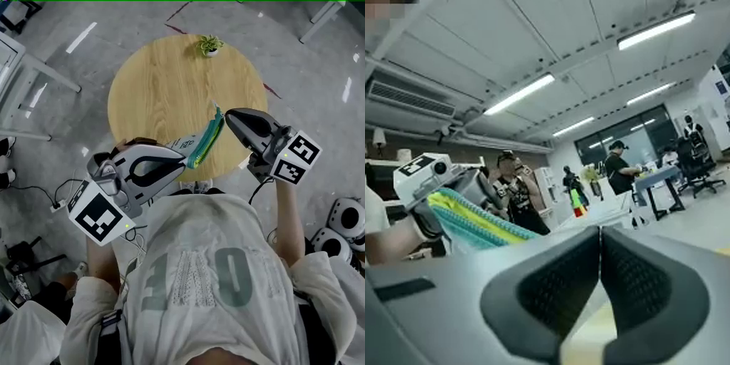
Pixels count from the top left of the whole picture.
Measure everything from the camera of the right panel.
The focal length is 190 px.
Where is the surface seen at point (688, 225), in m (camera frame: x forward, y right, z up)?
(2.085, 1.810, -0.677)

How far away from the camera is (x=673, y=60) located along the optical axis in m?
2.914

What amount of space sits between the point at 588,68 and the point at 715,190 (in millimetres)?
3147

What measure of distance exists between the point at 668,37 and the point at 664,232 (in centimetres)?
332.0

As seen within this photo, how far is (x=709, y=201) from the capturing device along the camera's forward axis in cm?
227.9

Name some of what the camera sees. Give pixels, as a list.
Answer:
- striped pouch [479, 220]

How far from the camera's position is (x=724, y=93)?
2.972 meters

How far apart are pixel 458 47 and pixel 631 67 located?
10.302 ft

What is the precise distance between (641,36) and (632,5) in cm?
45.0

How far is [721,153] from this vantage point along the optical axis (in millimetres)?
3424

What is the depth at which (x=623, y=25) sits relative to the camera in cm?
187.3

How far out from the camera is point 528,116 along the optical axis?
425.6 centimetres

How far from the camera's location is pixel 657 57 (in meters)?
2.772

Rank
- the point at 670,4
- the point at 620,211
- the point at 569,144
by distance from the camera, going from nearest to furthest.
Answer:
the point at 620,211 → the point at 670,4 → the point at 569,144

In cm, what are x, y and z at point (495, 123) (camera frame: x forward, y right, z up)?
(417.2, -119.9, 127.3)

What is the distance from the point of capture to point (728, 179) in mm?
2519

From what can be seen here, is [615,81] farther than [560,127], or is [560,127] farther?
[560,127]

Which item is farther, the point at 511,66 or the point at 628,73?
the point at 628,73
